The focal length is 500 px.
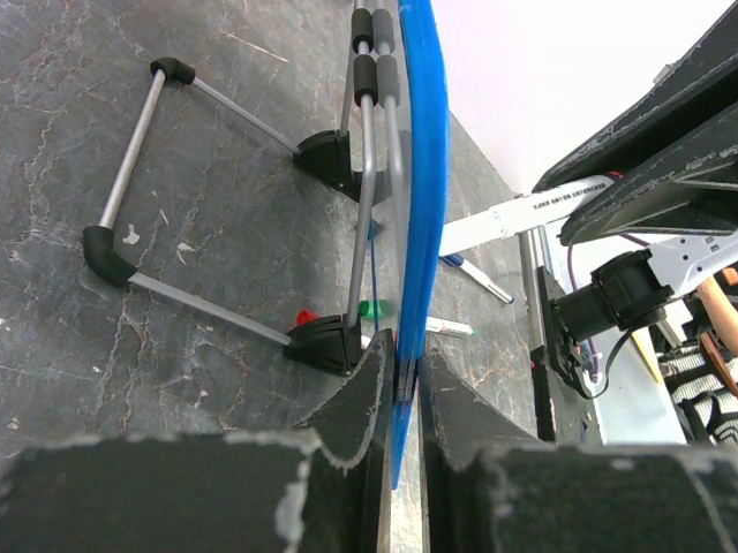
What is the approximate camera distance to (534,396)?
490 millimetres

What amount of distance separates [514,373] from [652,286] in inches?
8.10

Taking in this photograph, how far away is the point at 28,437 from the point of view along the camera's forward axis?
0.539ft

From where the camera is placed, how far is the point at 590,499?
0.031 meters

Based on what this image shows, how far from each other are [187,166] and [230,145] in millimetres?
42

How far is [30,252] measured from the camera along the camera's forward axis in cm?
19.2

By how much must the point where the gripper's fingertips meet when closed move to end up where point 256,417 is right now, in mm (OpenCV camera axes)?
(-62, 44, 80)

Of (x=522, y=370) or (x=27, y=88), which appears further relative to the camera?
(x=522, y=370)

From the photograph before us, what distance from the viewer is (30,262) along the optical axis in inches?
7.51

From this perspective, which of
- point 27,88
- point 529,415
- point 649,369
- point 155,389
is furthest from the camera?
point 649,369

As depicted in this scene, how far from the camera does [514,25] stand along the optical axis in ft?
2.313

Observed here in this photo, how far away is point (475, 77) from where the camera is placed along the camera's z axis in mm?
760

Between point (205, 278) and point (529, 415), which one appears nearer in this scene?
point (205, 278)

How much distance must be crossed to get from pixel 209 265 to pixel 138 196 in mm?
44

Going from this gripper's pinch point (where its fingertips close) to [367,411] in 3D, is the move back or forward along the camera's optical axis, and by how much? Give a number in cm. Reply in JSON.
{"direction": "back", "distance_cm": 6.2}

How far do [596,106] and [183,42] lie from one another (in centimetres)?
65.3

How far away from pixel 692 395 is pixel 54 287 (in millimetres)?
3730

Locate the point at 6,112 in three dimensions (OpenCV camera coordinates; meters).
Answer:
(-0.144, -0.066, 0.212)

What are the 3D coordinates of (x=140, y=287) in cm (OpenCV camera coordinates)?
(-9.5, 0.5, 21.9)

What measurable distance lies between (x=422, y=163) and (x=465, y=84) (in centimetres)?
75.1

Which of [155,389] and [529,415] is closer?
[155,389]

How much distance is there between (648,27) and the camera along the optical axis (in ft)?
2.209

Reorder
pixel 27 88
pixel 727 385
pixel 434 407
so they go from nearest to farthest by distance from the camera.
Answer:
1. pixel 434 407
2. pixel 27 88
3. pixel 727 385

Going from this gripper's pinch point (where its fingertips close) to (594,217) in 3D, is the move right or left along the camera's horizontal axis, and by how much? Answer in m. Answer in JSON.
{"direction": "right", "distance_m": 0.057}

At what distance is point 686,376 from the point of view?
9.822ft

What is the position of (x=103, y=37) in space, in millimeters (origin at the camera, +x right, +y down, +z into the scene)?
(-138, -125, 273)

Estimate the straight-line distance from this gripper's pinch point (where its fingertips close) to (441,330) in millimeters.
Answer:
251
